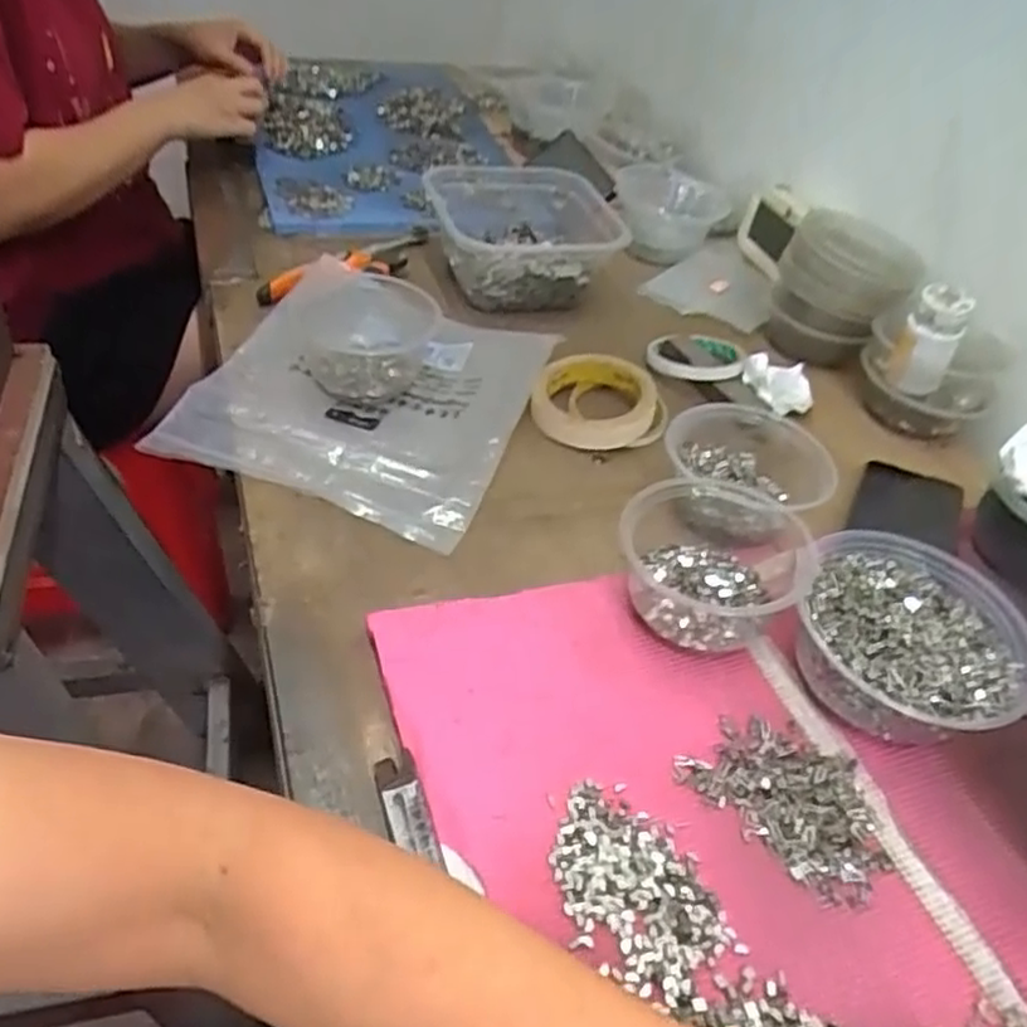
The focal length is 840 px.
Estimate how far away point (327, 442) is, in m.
0.646
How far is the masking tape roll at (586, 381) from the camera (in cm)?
69.0
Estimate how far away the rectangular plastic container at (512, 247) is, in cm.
83.1
